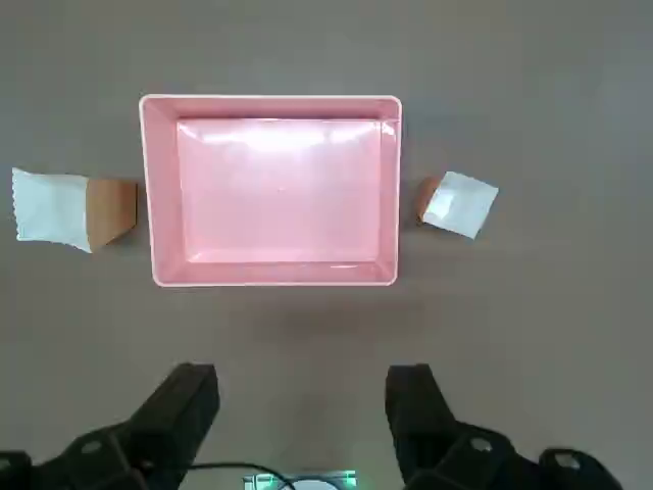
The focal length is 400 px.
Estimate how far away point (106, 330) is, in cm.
63.1
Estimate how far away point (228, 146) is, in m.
0.583
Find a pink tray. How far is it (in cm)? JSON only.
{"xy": [269, 189], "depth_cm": 59.6}
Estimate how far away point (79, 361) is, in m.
0.640
